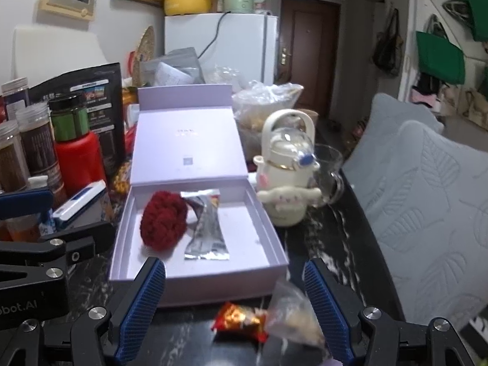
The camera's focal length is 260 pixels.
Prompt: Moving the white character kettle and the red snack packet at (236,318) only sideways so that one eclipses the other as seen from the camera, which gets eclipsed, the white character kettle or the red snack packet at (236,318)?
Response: the white character kettle

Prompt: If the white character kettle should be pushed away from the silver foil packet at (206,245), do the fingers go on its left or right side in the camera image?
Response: left

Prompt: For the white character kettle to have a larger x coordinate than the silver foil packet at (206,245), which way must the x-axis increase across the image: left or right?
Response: right

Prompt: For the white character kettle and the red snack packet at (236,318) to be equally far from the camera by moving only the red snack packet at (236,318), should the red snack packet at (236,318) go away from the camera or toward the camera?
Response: away from the camera

